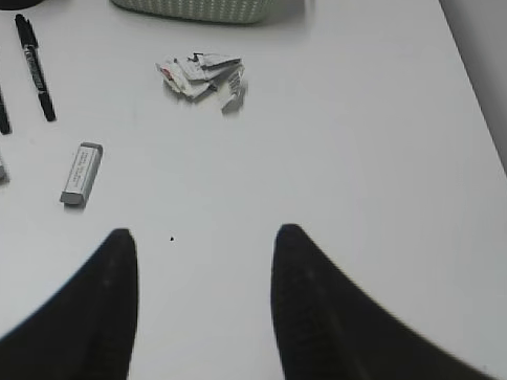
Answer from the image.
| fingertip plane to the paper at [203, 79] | 13.4 in |
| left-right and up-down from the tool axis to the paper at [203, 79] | right: 0.1 in; down: 1.9 in |
